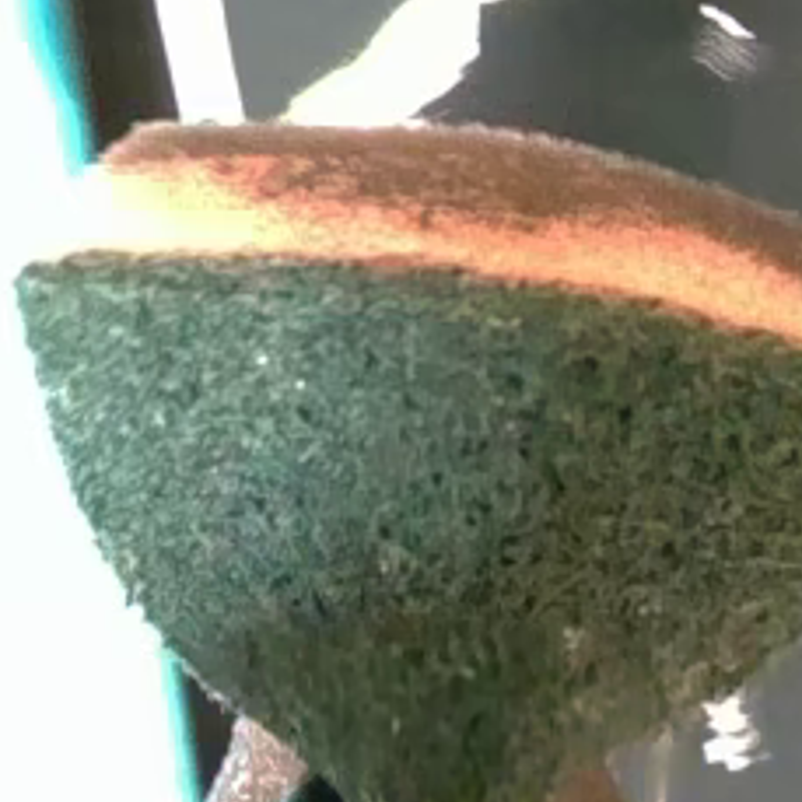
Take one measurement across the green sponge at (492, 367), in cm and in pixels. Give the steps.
True size ≈ 4.6 cm
Opposite edges: (172, 650), (697, 187)
Size in pixels = √((697 - 172)² + (650 - 187)²) = 700 px
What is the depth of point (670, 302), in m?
0.066
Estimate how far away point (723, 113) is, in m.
0.196
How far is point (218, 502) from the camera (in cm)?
7.1
